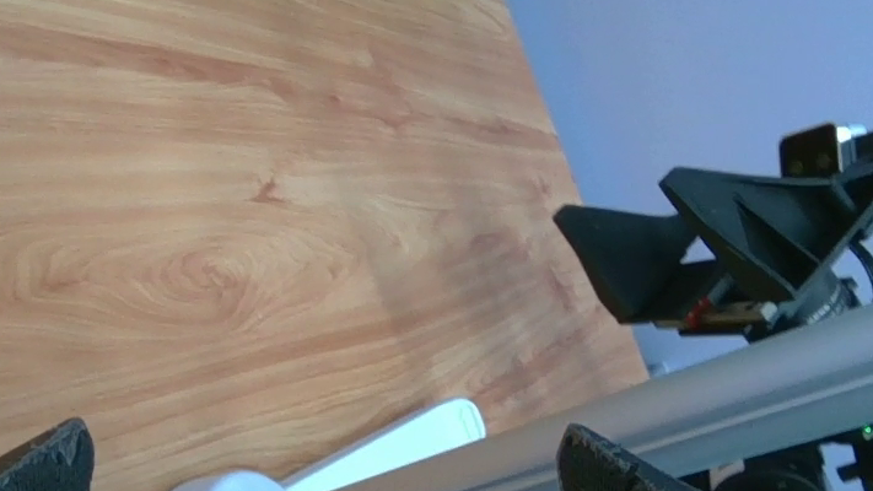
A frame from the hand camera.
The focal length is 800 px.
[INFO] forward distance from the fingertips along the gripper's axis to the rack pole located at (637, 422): 2.3 centimeters
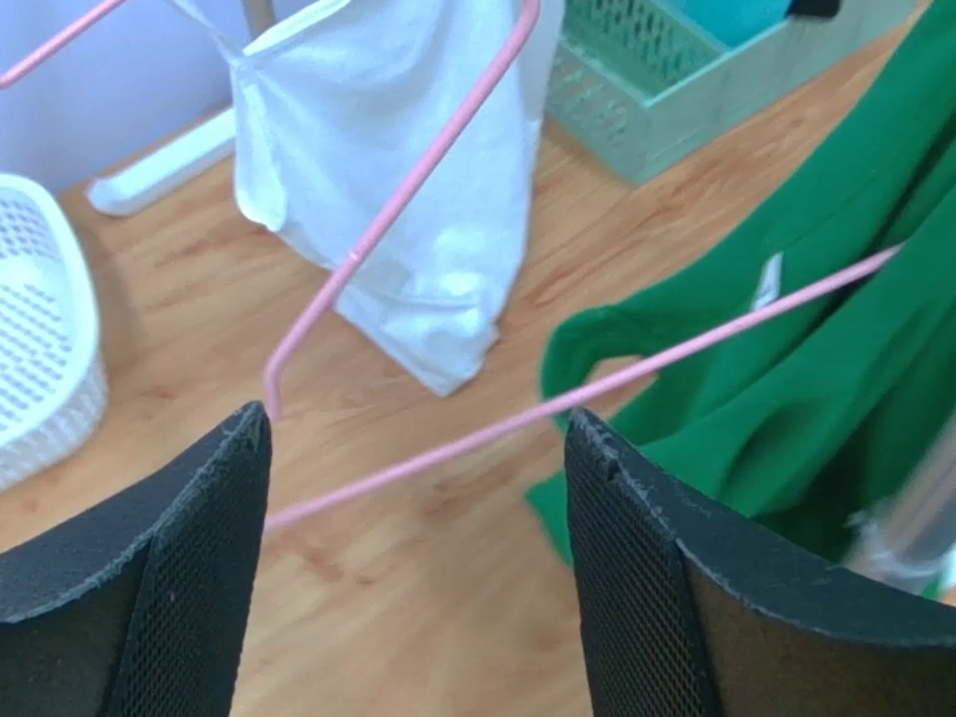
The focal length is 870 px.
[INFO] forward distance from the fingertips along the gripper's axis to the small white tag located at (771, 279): 9.3 centimeters
